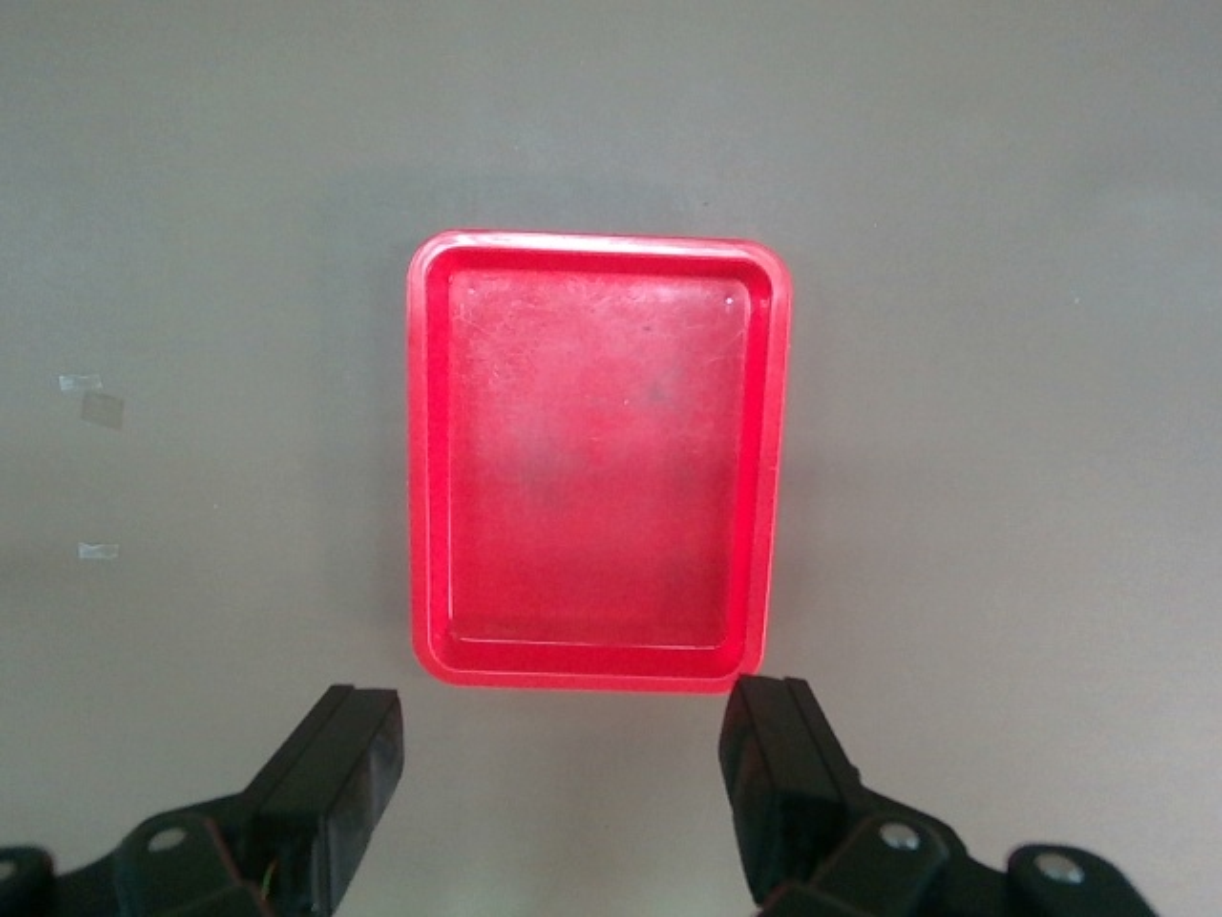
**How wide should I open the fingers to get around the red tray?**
10.4 inches

